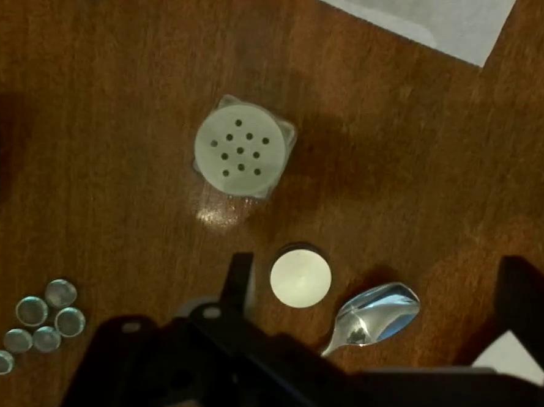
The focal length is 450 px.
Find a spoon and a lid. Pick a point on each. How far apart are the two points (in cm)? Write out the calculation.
Spoon: pixel (379, 313), depth: about 29.9 cm
Lid: pixel (300, 278), depth: about 30.3 cm
Offset across the image: about 5.7 cm
Depth offset = 30.3 - 29.9 = 0.4 cm
Distance = sqrt(offset across the image^2 + depth offset^2) = sqrt(5.7^2 + 0.4^2) = 5.7 cm
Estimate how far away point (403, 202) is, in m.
0.306
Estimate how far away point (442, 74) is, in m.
0.289
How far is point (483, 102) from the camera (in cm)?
29.4
